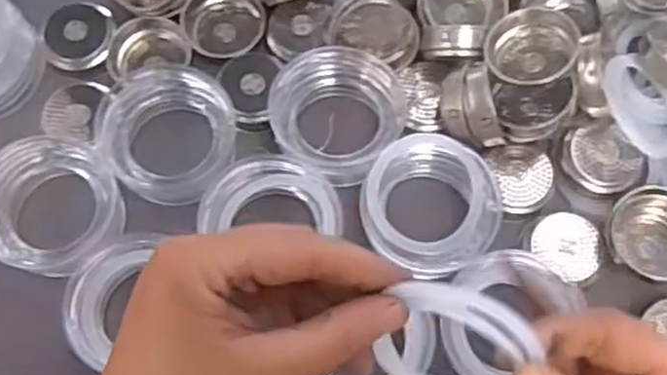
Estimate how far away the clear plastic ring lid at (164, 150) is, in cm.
38.4
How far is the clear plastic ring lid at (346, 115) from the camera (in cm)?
38.4
